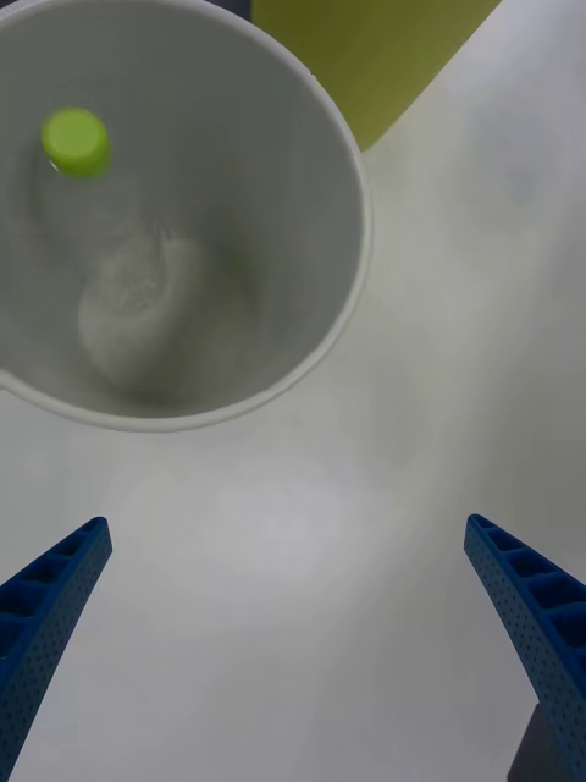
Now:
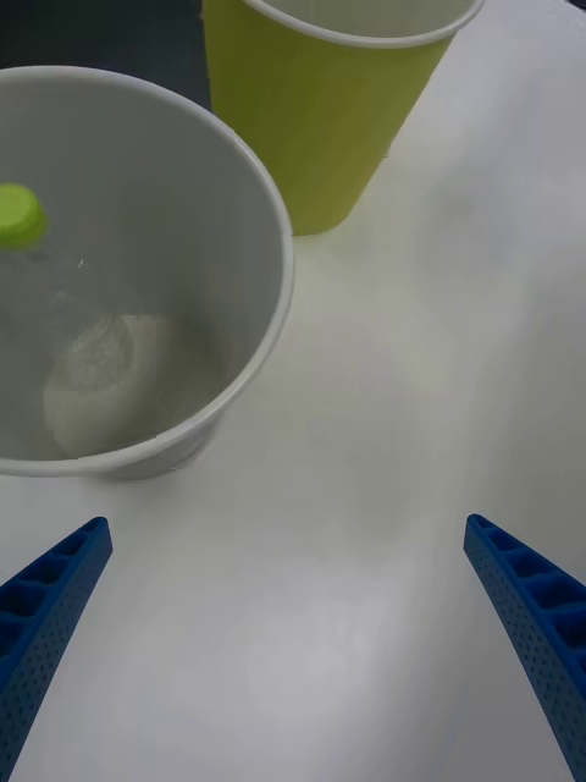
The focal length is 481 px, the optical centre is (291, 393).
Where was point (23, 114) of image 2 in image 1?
[91, 28]
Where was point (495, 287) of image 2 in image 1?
[523, 228]
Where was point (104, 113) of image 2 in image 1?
[176, 33]
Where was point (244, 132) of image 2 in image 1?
[298, 44]
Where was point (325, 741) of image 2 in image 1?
[334, 631]
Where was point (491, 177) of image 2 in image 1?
[535, 103]
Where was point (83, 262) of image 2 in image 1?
[126, 184]
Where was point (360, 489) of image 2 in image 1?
[378, 421]
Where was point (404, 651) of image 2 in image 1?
[405, 563]
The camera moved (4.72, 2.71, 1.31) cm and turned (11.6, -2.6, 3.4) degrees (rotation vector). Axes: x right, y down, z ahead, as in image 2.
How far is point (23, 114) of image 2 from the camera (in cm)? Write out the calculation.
Match in image 1: (91, 28)
Lens distortion: small
With the camera's turn undone = (91, 28) rotated by (-11.6, 2.6, -3.4) degrees = (121, 177)
Disparity in x = 121 - 23 = 98 px
Pixels from centre = 121 - 291 = -170 px
Depth = (focal length × move right - pixels from centre × move ahead) / disparity = (481 × 4.72 - (-170) × 1.31) / 98 = (2270.32 - (-222.7)) / 98 = 2493.02 / 98 = 25.4 cm
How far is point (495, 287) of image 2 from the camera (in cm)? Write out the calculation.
Match in image 1: (523, 228)
Lens distortion: small
With the camera's turn undone = (523, 228) rotated by (-11.6, 2.6, -3.4) degrees = (531, 315)
Disparity in x = 531 - 495 = 36 px
Pixels from centre = 531 - 291 = 240 px
Depth = (focal length × move right - pixels from centre × move ahead) / disparity = (481 × 4.72 - 240 × 1.31) / 36 = (2270.32 - 314.4) / 36 = 1955.92 / 36 = 54.3 cm
